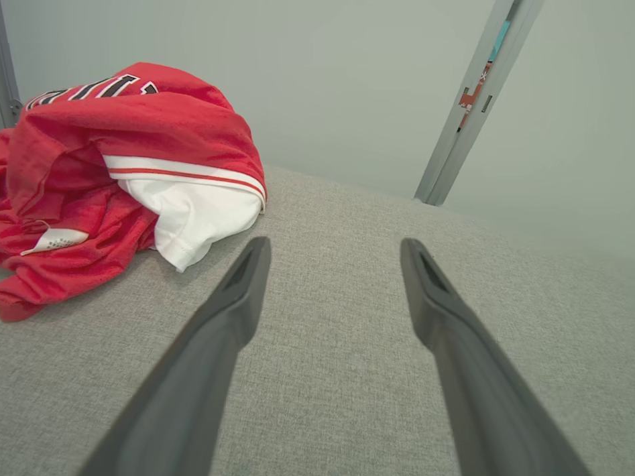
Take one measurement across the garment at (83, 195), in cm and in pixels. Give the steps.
Physical size ≈ 14.5 cm
Edges: (50, 92), (110, 279)
Apparent size = √((110 − 50)² + (279 − 92)²) = 196 px
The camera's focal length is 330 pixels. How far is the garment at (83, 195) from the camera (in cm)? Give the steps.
Depth = focal length × physical size / apparent size = 330 × 14.5 / 196 = 24.4 cm
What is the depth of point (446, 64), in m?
0.632
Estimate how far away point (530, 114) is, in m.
0.665
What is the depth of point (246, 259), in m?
0.095
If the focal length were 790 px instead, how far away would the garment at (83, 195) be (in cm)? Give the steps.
Depth = focal length × physical size / apparent size = 790 × 14.5 / 196 = 58.4 cm
